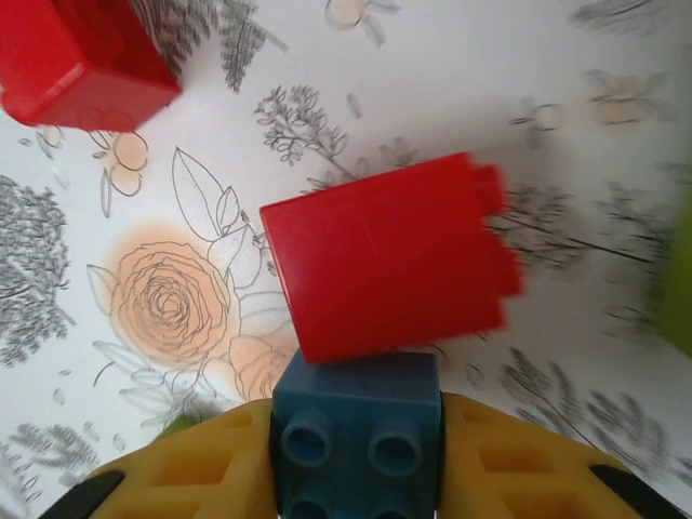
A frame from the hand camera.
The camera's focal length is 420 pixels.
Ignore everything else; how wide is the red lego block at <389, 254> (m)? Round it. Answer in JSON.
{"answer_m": 0.04}
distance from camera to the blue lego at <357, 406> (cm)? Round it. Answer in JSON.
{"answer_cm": 8}
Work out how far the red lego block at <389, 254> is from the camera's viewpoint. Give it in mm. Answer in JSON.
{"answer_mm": 74}
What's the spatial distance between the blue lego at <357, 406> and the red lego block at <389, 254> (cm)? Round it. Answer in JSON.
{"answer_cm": 3}
